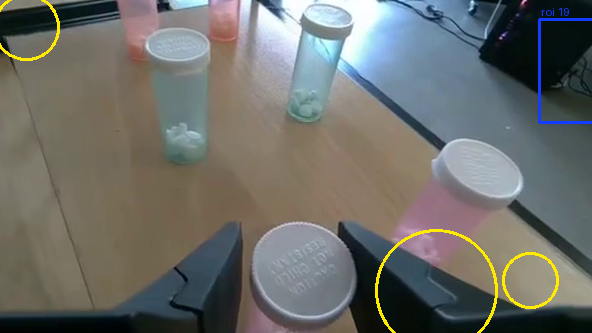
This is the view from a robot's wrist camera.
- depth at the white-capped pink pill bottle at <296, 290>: 8 cm
